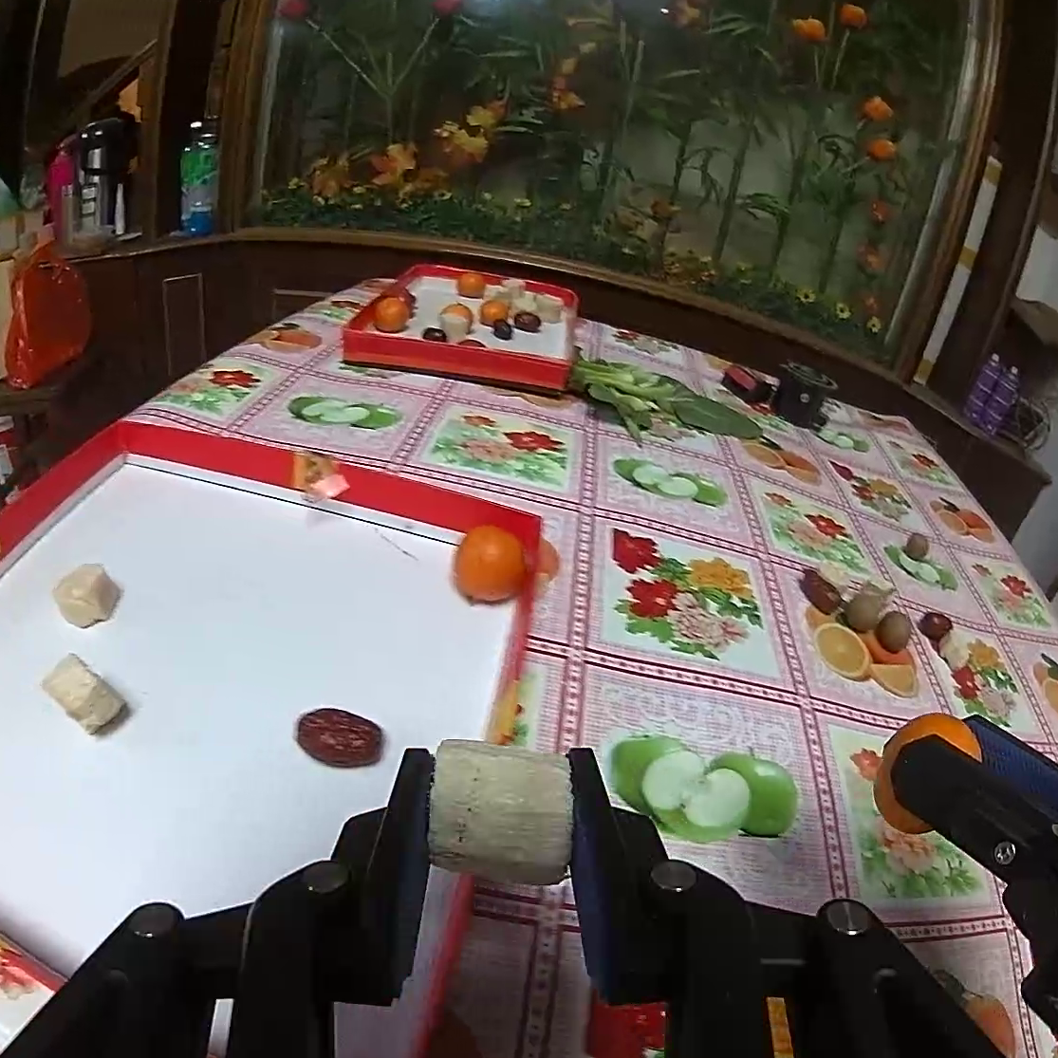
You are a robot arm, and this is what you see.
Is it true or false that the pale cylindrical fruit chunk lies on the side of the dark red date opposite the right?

False

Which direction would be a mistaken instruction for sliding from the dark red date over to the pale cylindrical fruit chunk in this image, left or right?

Left

